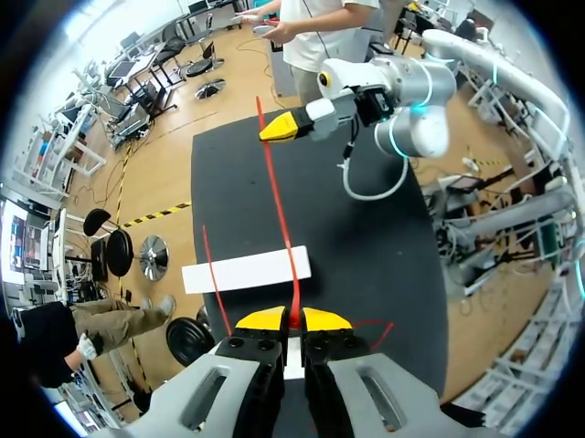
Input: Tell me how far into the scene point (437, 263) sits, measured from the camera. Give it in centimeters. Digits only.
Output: 45.8
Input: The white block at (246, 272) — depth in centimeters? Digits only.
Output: 36.6
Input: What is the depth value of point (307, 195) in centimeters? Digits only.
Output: 51.1
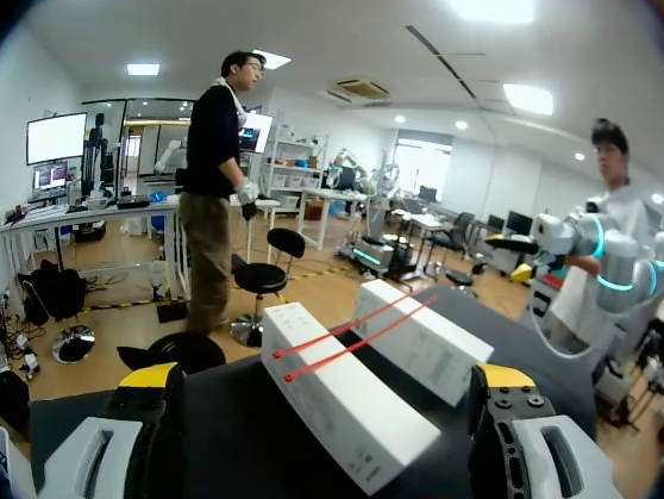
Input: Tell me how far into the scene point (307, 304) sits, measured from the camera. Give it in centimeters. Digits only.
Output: 204.4
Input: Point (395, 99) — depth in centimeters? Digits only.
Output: 377.8
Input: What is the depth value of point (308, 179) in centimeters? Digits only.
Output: 499.4
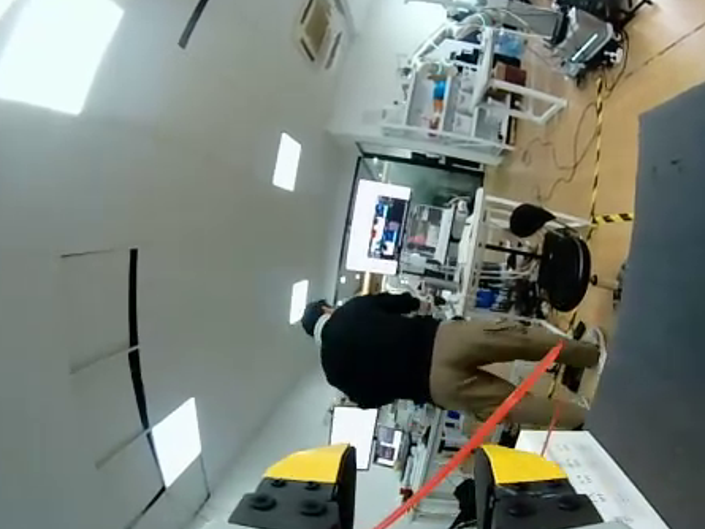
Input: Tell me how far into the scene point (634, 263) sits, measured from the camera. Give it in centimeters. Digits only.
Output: 31.0
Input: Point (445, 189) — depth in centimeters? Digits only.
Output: 577.2
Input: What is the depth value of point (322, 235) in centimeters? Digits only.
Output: 538.0
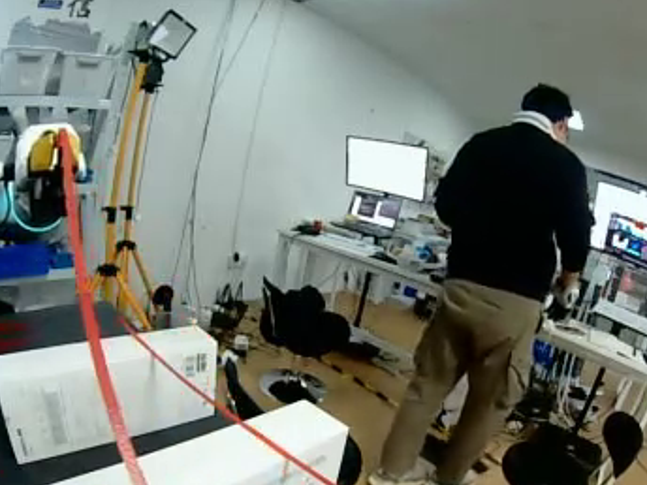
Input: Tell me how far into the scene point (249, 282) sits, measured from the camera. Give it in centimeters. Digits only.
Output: 327.3
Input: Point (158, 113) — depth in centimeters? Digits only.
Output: 240.1
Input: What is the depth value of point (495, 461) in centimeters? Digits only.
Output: 161.1
